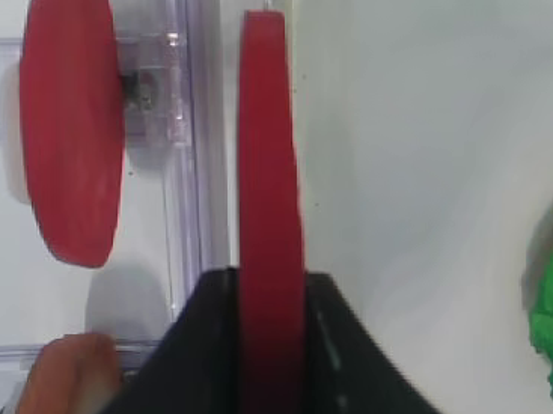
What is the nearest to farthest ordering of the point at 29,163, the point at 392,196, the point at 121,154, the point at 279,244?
the point at 279,244 → the point at 29,163 → the point at 121,154 → the point at 392,196

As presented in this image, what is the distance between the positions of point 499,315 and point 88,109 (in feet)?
0.568

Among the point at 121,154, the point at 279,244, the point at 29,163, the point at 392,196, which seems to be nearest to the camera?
the point at 279,244

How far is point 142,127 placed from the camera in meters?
0.242

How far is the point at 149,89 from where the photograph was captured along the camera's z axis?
236 millimetres

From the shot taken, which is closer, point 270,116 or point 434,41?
point 270,116

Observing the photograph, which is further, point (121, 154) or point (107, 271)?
point (107, 271)

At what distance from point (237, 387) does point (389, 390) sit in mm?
25

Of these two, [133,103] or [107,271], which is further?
[107,271]

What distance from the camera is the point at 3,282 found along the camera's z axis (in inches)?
10.46

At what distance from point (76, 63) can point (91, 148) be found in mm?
23

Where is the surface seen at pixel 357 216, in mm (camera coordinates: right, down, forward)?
(29, 3, 262)

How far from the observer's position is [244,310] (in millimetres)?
94

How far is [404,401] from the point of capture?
8.2cm

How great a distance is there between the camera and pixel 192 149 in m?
0.248

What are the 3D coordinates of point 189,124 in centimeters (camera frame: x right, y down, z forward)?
(-2.9, -2.7, 24.3)

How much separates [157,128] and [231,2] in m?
0.049

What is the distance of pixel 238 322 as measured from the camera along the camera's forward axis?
3.93 inches

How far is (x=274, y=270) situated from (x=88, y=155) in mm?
103

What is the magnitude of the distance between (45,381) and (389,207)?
0.409 ft

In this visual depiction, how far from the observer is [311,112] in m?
0.245

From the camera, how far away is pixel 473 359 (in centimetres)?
28.8

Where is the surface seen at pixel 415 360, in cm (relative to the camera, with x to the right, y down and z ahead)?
(5.2, 5.7, 28.8)
